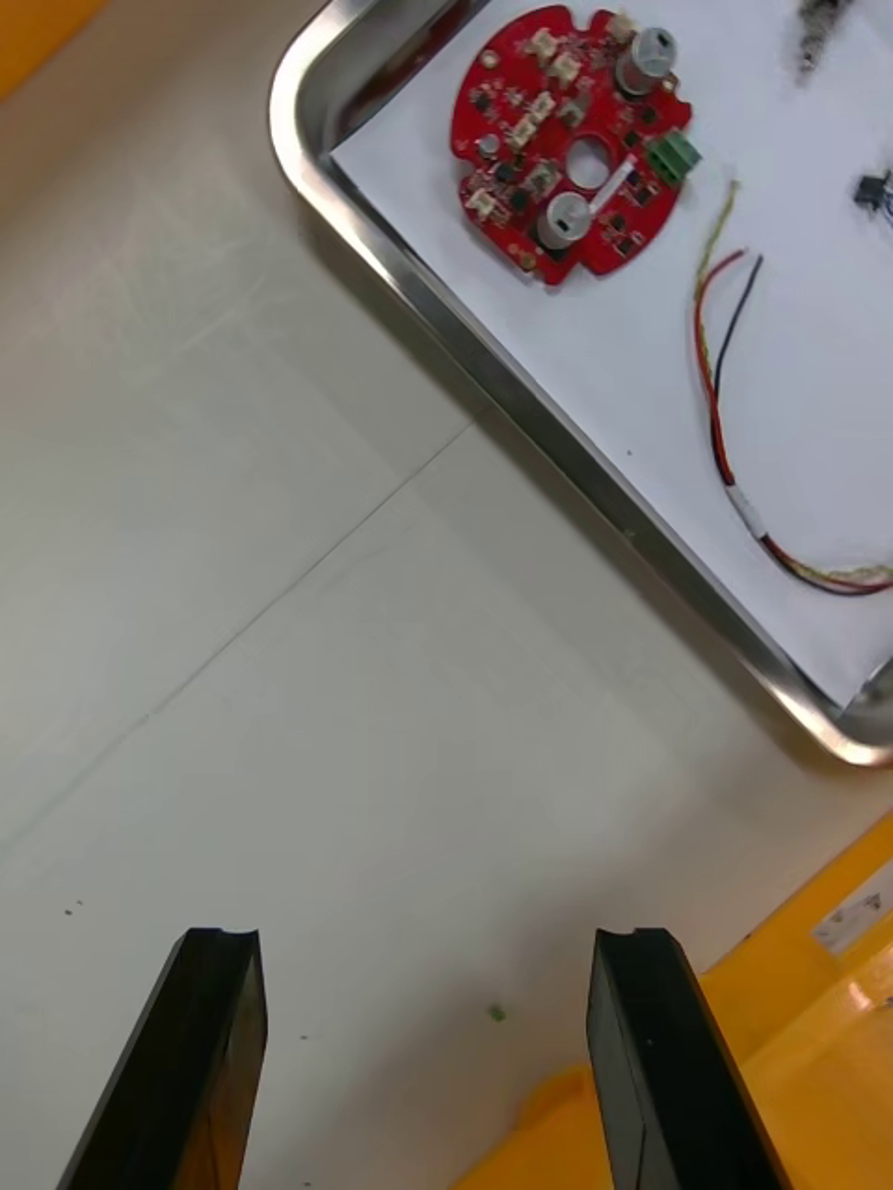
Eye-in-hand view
What gripper opening do I need for the circuit board? Use cm. Answer: 9.1 centimetres.
